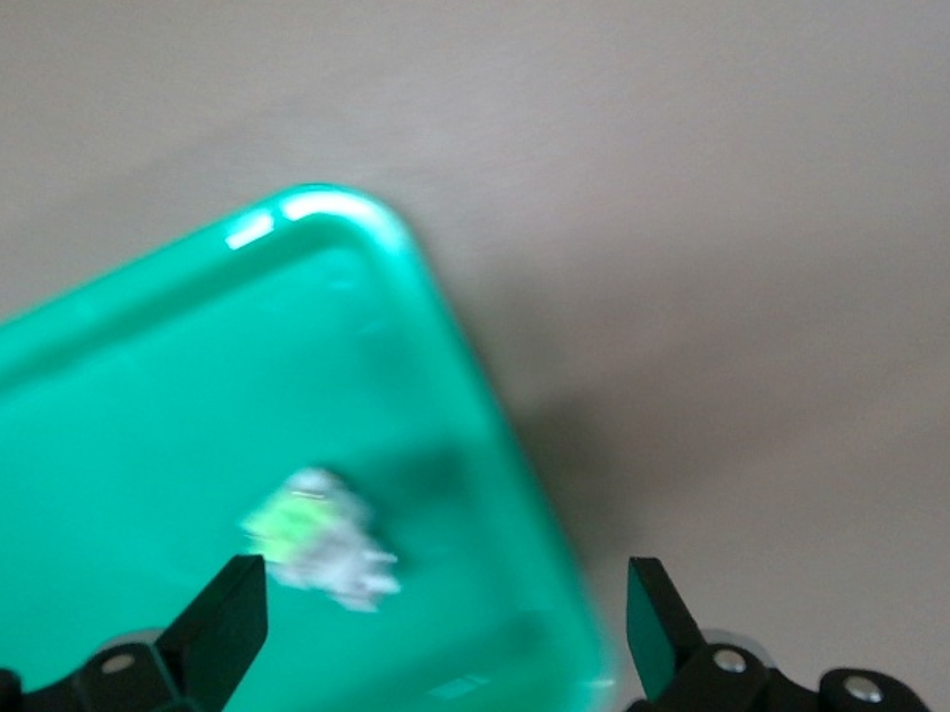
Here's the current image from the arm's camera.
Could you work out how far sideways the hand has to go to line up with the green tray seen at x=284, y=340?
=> Left 0.077 metres.
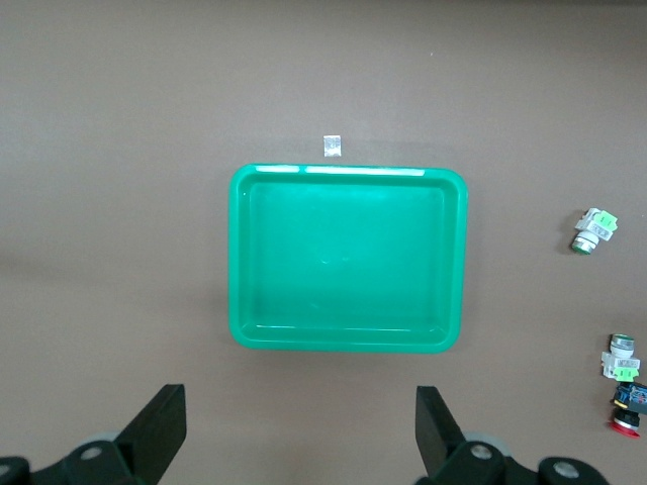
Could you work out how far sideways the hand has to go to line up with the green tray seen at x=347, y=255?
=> Right 0.040 metres.
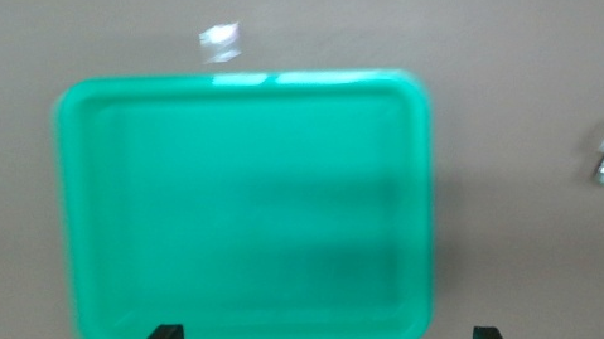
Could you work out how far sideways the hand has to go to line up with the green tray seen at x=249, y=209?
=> Left 0.099 metres.
